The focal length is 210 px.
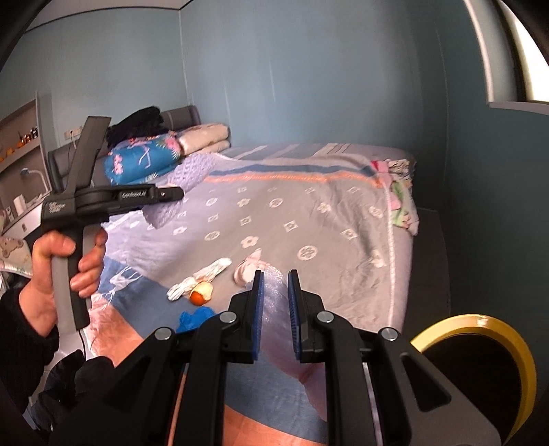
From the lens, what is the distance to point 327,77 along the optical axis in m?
1.349

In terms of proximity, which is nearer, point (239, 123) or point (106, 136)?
point (106, 136)

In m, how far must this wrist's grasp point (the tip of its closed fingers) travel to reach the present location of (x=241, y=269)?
0.277

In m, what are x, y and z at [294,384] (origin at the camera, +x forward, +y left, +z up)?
(0.215, -0.025, -0.212)

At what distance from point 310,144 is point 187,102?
1769 millimetres

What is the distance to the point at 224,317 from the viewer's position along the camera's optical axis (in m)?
0.075

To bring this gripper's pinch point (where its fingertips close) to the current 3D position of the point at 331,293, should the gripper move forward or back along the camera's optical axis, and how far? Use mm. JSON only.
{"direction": "forward", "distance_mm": 222}

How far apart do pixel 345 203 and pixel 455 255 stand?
77.7 cm

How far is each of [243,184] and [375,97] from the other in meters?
1.215

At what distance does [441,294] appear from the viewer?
735mm

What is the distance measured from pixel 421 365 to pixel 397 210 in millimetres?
592

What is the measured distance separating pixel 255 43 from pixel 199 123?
121.7 cm

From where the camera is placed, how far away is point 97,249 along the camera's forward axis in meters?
0.155

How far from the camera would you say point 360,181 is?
676 millimetres

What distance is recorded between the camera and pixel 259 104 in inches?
70.56

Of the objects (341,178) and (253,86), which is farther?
(253,86)

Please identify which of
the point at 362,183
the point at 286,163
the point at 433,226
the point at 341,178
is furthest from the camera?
the point at 433,226

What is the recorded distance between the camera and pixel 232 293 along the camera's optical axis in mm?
392

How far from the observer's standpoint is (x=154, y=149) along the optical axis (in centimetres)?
138.2

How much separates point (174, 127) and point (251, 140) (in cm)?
95.5

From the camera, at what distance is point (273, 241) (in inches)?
20.94

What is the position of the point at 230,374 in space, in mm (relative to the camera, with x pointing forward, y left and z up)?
(236, 65, -216)

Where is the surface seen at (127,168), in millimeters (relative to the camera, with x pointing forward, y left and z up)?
(1219, 1077, 393)

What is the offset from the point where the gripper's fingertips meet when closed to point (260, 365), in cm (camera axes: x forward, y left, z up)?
(12.0, 2.3, -16.6)

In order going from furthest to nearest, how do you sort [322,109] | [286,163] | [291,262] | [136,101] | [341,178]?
[136,101] → [322,109] → [286,163] → [341,178] → [291,262]

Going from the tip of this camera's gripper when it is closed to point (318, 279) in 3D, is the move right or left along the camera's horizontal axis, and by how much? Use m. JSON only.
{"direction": "right", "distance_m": 0.080}

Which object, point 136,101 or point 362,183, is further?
point 136,101
